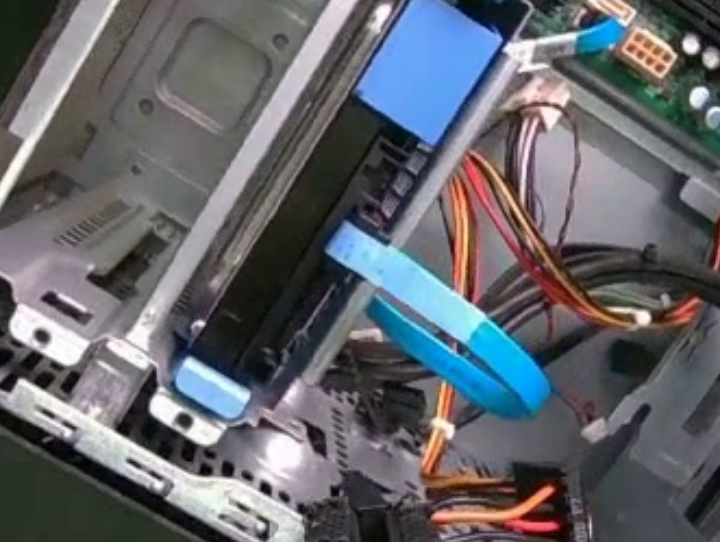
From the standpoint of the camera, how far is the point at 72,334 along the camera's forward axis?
186 mm

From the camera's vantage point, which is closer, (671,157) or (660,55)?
(660,55)

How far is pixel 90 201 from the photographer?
28.8 centimetres

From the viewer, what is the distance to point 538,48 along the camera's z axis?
271mm

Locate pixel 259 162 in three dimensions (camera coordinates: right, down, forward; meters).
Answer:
(-0.022, -0.023, 0.184)

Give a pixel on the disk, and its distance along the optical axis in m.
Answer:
(346,207), 0.187 m

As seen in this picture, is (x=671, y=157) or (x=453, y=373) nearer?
(x=453, y=373)

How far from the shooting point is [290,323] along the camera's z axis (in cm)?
19.4

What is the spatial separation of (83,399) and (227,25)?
0.592ft

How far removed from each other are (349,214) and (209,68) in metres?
0.162

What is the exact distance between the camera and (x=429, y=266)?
1.125 ft

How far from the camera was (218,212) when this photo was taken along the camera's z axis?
0.609 ft

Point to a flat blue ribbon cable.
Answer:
(499, 364)

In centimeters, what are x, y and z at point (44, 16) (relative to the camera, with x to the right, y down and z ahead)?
(-5.9, -4.8, 15.6)

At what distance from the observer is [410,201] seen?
0.194 meters

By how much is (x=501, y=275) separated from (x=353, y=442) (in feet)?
0.293

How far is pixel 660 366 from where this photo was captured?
0.990 feet

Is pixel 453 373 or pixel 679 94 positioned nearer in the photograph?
pixel 453 373

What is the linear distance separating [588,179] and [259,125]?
0.194 metres
